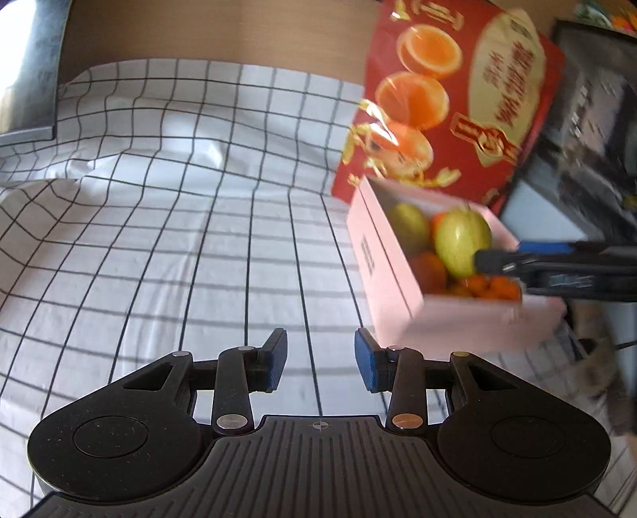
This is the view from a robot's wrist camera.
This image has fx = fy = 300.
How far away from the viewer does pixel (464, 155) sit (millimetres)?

Roughly 328 mm

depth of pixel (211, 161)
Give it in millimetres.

Roughly 332 mm

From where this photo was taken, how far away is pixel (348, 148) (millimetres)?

Roughly 375 mm

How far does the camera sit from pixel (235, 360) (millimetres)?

Roughly 90 mm

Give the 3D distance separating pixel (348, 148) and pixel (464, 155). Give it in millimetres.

Roughly 152 mm

